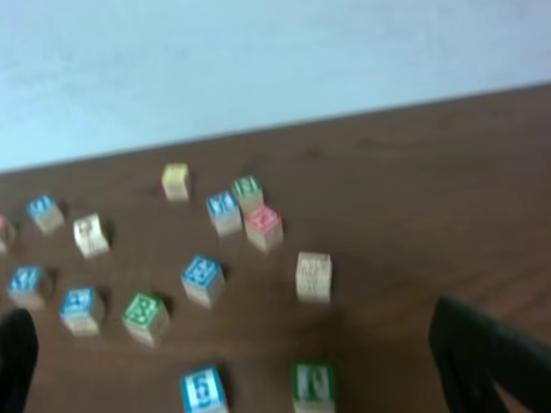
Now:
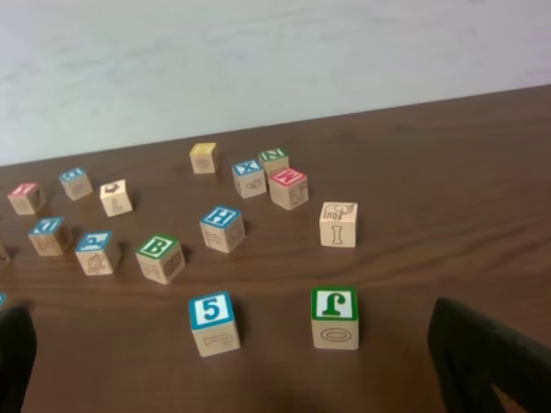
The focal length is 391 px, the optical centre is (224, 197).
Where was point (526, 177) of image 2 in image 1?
[482, 212]
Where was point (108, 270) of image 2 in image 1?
[94, 326]
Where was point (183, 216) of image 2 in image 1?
[162, 258]
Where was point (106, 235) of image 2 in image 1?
[88, 292]
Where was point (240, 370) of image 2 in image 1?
out of view
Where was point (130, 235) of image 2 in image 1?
[110, 281]
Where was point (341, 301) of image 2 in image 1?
[319, 379]
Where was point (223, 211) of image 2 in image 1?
[203, 262]
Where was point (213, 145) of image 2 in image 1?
[184, 169]
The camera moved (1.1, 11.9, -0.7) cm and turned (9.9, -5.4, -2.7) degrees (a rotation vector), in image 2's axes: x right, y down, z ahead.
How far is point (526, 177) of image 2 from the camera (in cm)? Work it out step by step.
In image 1: (482, 212)
Lens distortion: small
Without the rotation = (482, 212) rotated by (-9.9, 5.4, 2.7) degrees = (544, 299)
Shift in y = 299 - 177 = 122 px
Pixels from centre = 299 - 197 = 102 px
Depth = (focal length * move down - pixels from centre * move ahead) / shift = (391 * 11.9 - 102 * (-0.7)) / 122 = (4652.9 - (-71.4)) / 122 = 4724.3 / 122 = 38.7 cm
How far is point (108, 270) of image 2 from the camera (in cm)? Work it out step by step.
In image 1: (94, 326)
Lens distortion: small
Without the rotation = (94, 326) rotated by (-9.9, 5.4, 2.7) degrees = (118, 395)
Shift in y = 395 - 270 = 125 px
Pixels from centre = 395 - 197 = 198 px
Depth = (focal length * move down - pixels from centre * move ahead) / shift = (391 * 11.9 - 198 * (-0.7)) / 125 = (4652.9 - (-138.6)) / 125 = 4791.5 / 125 = 38.3 cm
